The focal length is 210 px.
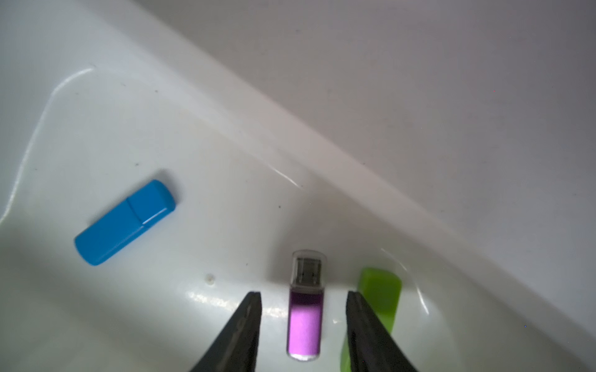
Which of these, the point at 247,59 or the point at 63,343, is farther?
the point at 63,343

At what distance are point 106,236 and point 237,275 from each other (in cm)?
6.6

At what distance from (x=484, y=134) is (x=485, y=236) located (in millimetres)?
47

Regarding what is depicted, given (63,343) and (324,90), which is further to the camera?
(63,343)

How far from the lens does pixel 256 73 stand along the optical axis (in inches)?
3.84

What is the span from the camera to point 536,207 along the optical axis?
10.1 centimetres

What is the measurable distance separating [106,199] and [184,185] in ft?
0.14

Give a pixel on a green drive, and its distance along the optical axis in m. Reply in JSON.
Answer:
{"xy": [380, 296], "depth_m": 0.101}

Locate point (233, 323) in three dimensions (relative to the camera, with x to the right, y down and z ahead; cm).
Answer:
(-2.3, 4.6, 7.5)

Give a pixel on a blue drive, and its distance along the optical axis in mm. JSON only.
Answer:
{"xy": [126, 222], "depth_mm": 103}

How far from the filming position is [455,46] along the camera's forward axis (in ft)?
0.31

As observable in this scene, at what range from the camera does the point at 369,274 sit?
4.04 inches

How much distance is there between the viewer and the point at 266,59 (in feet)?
0.32

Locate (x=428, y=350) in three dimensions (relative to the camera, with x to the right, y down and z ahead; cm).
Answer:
(7.1, 8.3, 11.2)

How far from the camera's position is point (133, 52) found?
97 mm

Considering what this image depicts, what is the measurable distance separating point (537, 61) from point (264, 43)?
12.4 centimetres

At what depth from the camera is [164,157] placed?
10.3 cm

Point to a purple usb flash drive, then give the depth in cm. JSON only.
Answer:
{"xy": [304, 322], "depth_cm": 10.2}

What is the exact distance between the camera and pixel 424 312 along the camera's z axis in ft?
0.36
